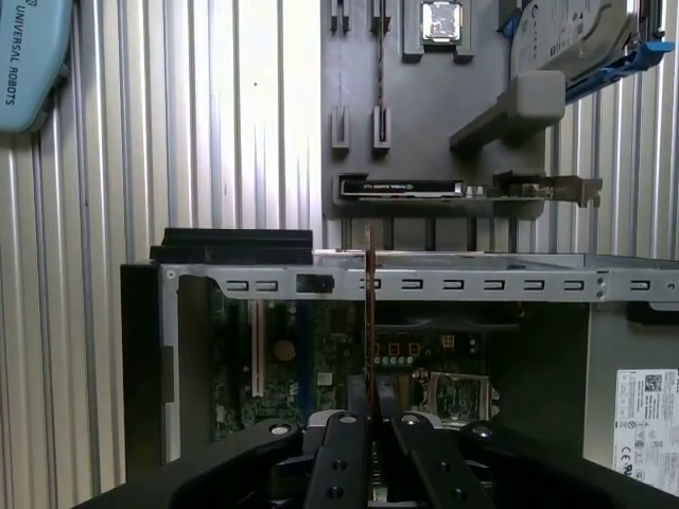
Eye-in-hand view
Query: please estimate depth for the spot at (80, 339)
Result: 15.1 in.
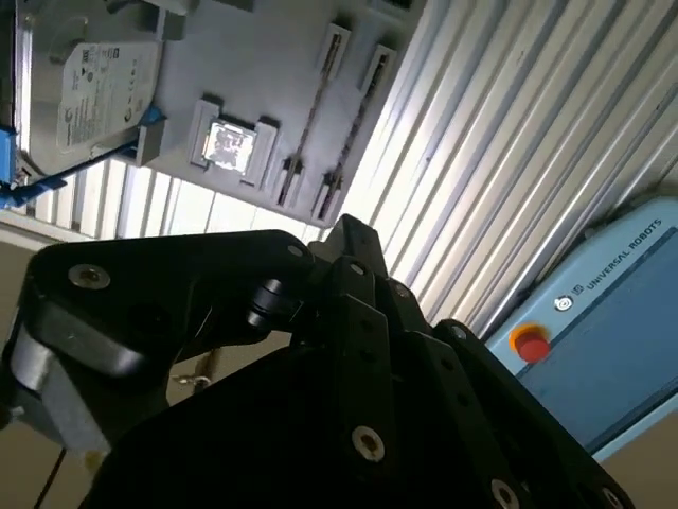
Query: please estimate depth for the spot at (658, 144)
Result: 13.8 in.
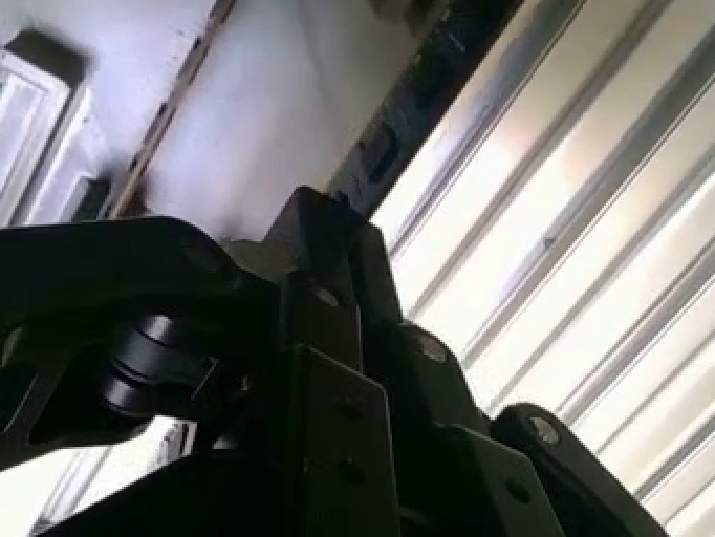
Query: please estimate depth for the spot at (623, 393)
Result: 10.1 in.
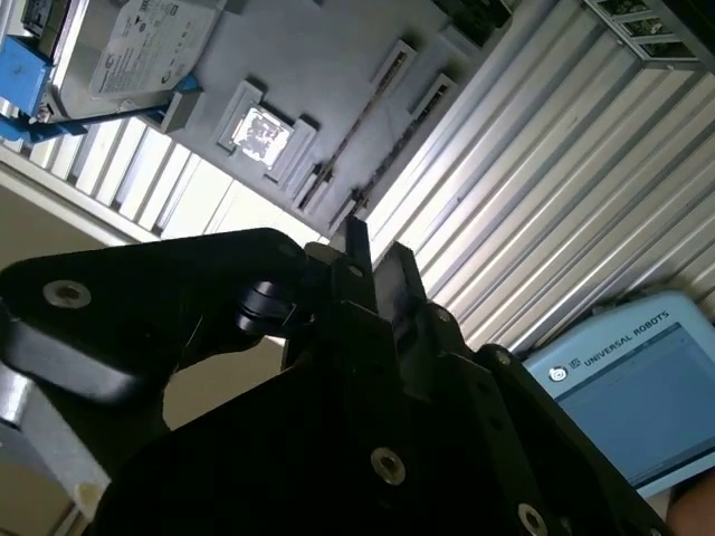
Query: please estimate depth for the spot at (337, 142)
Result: 13.5 in.
